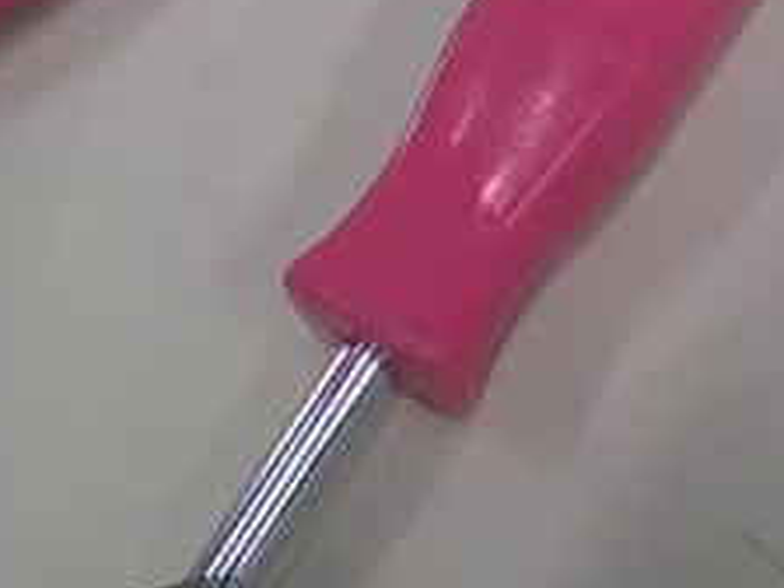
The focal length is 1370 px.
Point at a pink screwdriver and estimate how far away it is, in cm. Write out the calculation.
Pixel: (610, 29)
Edge pixels: (444, 48), (625, 174)
Apparent size = √((625 − 444)² + (174 − 48)²) = 221 px
Actual size ≈ 2.0 cm
Depth = focal length × actual size ÷ apparent size = 1370 × 2.0 ÷ 221 = 12.4 cm
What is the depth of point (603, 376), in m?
0.131
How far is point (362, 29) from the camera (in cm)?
14.2
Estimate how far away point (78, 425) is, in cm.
12.8
